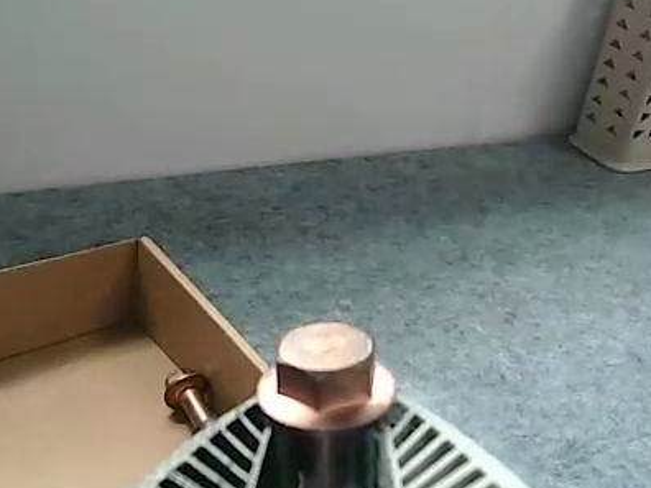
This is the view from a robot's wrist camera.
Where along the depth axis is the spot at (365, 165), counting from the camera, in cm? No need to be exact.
It's roughly 57 cm from the lens.

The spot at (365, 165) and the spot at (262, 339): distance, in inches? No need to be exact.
approx 9 in

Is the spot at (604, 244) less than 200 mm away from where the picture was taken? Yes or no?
no

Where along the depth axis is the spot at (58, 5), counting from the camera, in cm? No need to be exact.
About 42 cm from the camera.

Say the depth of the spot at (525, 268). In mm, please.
It's roughly 480 mm from the lens.

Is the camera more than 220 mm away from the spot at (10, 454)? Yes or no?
yes

